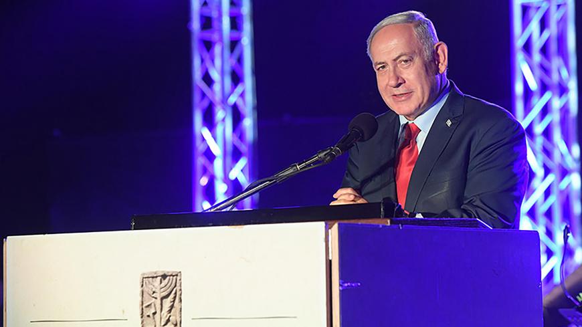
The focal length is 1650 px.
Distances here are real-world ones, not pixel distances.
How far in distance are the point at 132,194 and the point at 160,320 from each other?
10.9m

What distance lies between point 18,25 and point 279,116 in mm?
2298

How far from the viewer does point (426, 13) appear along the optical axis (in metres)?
12.6

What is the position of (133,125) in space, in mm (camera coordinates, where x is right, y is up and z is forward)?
(-1342, 325, 14078)

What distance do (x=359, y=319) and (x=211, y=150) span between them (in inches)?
401

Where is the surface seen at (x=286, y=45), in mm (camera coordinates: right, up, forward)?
(-35, 956, 13352)

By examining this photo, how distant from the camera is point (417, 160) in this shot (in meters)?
4.84

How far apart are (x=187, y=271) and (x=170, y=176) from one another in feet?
34.7

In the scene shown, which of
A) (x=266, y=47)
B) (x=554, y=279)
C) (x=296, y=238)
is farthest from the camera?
(x=266, y=47)

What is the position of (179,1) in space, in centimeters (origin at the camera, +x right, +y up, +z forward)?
(-93, 136, 1387)

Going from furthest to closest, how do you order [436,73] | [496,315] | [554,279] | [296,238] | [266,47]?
[266,47] → [554,279] → [436,73] → [496,315] → [296,238]

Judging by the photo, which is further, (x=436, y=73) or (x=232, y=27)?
(x=232, y=27)

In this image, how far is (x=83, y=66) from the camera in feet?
45.8

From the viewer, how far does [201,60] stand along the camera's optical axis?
13758 mm

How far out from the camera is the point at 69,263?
3.46 meters

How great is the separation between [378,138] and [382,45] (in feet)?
1.02

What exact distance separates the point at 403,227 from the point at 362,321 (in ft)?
0.99

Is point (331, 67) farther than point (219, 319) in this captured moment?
Yes

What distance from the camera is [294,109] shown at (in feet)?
43.3

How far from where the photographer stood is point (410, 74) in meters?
5.12

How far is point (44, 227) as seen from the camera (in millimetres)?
14172

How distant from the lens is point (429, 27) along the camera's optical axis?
17.0 ft

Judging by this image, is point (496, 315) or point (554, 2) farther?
point (554, 2)
